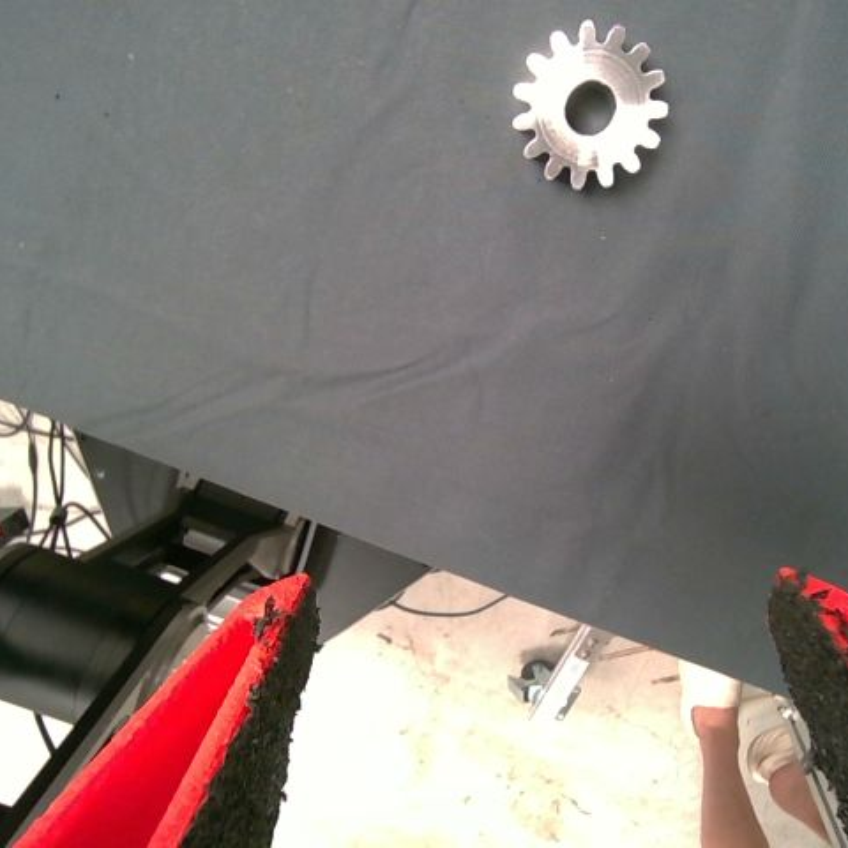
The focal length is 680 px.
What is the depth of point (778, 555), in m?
0.30
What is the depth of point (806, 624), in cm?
8.3
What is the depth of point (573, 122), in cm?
24.5
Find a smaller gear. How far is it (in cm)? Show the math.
Position in the image: (603, 62)
Edges: (538, 53), (636, 151)
Size in the image = √((636 - 538)² + (151 - 53)²) = 139 px
Real size ≈ 4.8 cm
Depth = focal length × real size / size in the image = 680 × 4.8 / 139 = 23.5 cm
